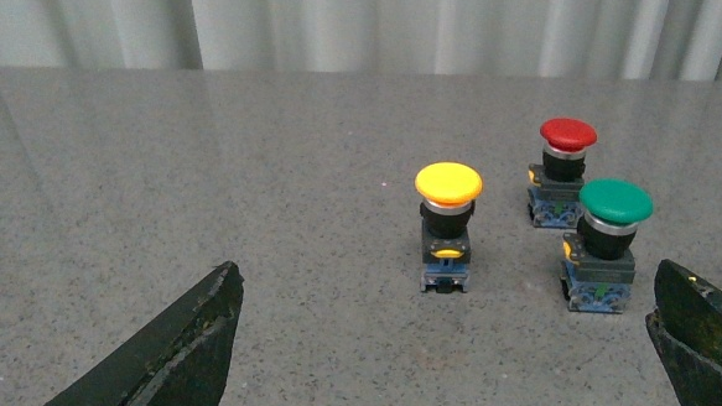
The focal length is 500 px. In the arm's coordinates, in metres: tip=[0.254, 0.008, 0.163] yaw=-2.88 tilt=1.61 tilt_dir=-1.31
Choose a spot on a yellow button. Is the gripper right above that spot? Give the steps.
Yellow button: at (446, 186)
Where the gripper would land: below the image
Error right in the image ≈ 0.023 m
Error up in the image ≈ 0.169 m
Image right, in the arm's axes = (cos(yaw), sin(yaw)) = (cos(-2.88), sin(-2.88)) = (-0.966, -0.259)
Image up, in the arm's axes = (-sin(yaw), cos(yaw)) = (0.259, -0.966)
Move = error right * image right + error up * image up = 0.023 * (-0.966, -0.259) + 0.169 * (0.259, -0.966) = (0.022, -0.169) m
Target = tip + move = (0.254, 0.008) + (0.022, -0.169) = (0.276, -0.161) m
Length of the move = sqrt(0.022^2 + (-0.169)^2) = 0.170 m
Lined up (within 0.02 m)? 0.170 >= 0.02, so no
